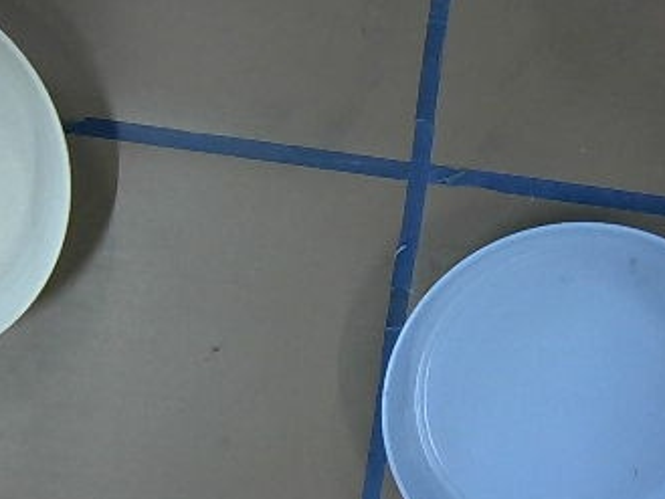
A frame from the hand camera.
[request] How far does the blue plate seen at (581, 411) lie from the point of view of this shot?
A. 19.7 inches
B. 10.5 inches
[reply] A
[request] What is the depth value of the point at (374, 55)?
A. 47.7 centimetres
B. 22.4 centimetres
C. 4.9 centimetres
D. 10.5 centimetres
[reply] A
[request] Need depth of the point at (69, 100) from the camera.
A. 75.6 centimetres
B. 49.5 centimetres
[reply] B
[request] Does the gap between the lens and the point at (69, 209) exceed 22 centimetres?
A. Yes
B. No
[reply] A
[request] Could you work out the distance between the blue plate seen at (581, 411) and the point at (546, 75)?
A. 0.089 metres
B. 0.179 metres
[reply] B
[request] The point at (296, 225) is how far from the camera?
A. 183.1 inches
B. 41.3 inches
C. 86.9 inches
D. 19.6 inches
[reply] D
